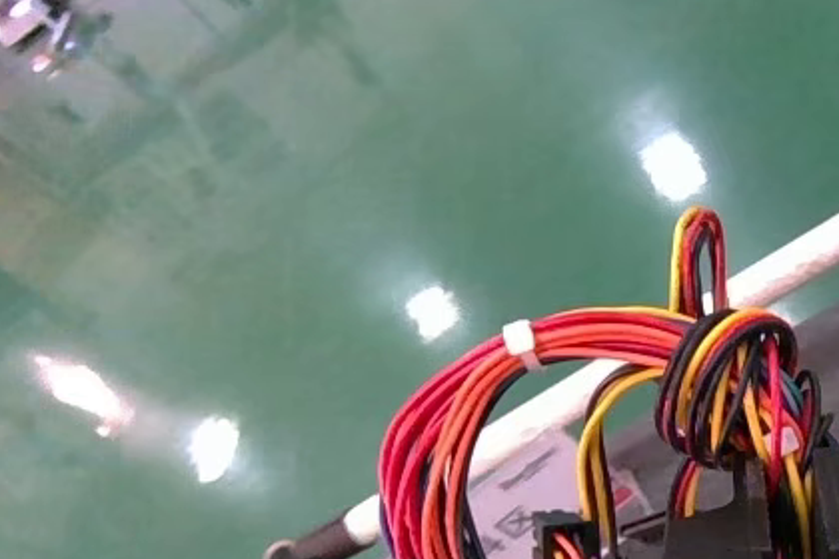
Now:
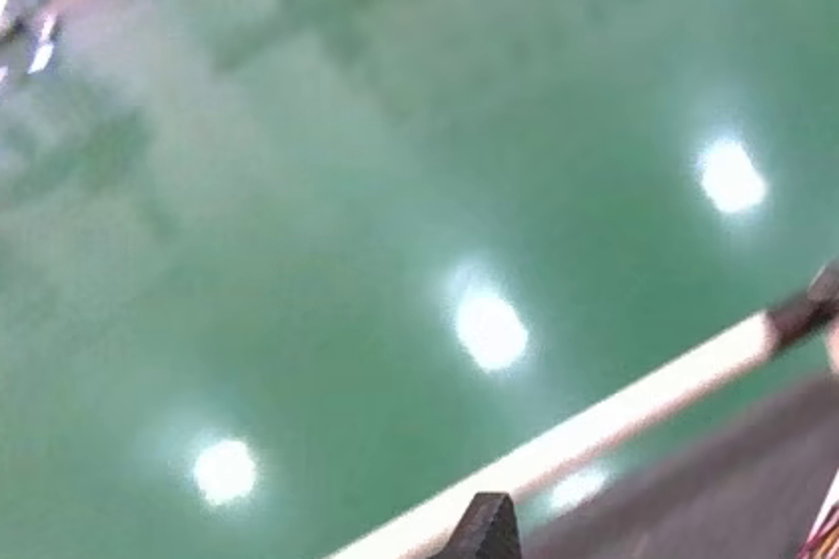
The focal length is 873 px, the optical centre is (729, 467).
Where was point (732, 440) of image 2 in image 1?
out of view
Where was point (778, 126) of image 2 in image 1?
out of view
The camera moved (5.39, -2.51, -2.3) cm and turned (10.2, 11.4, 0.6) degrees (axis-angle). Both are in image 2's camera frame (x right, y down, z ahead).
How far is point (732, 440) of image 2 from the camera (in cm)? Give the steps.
Same point in image 1: out of view, so can't triangulate
Depth by eye ≈ 65.0 cm
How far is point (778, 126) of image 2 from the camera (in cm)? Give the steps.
Same point in image 1: out of view, so can't triangulate
Depth by eye ≈ 252.0 cm
